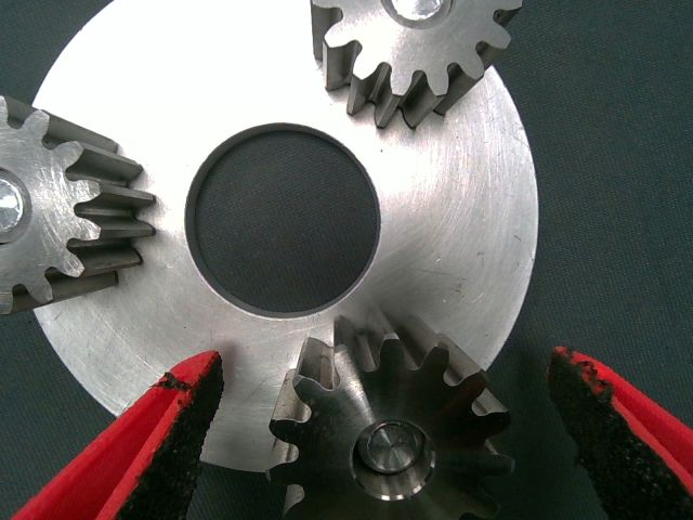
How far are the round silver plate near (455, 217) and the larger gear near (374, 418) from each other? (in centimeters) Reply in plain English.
About 5.6 cm apart.

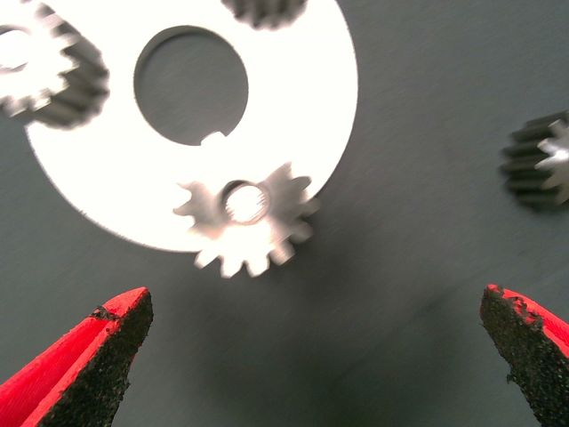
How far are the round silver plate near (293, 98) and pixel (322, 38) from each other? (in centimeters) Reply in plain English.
About 2.7 cm apart.

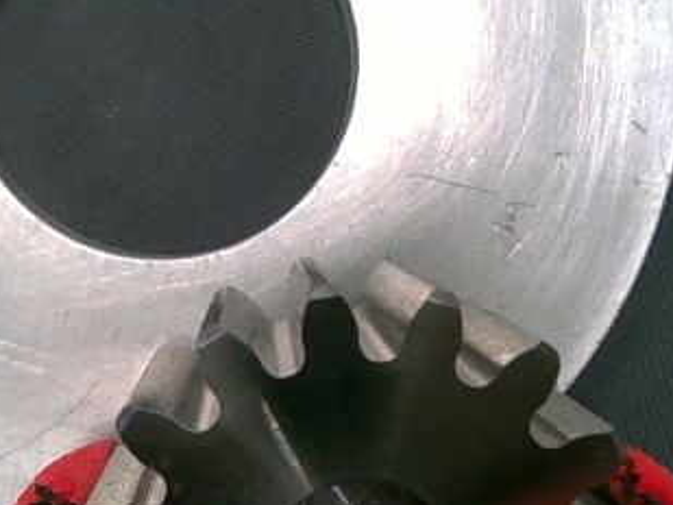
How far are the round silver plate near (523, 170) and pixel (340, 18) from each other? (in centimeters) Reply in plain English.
About 3.2 cm apart.

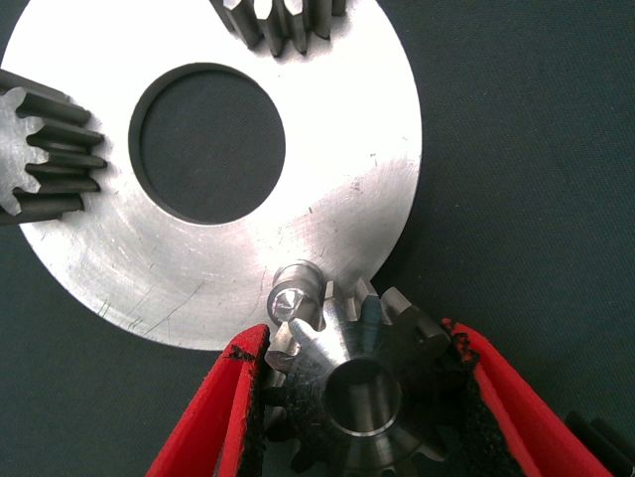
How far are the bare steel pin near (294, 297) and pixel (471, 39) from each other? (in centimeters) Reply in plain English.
About 10.2 cm apart.

